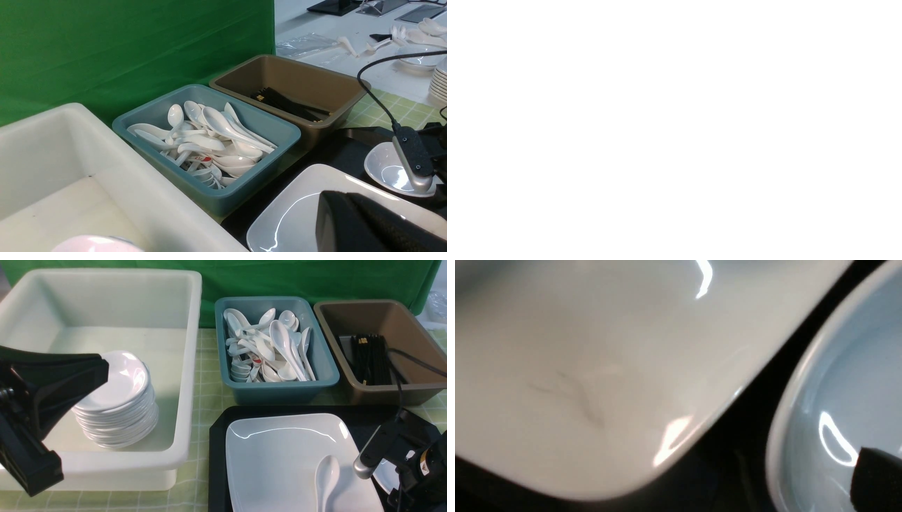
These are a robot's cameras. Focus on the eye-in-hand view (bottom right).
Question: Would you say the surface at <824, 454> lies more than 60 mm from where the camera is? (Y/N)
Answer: Y

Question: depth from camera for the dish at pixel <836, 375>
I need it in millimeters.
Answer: about 130 mm

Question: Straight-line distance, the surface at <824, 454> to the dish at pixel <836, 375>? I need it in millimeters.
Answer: about 36 mm

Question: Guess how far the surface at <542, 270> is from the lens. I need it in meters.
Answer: about 0.096 m

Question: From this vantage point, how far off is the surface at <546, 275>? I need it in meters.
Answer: about 0.096 m

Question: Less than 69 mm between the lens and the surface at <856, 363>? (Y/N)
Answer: N

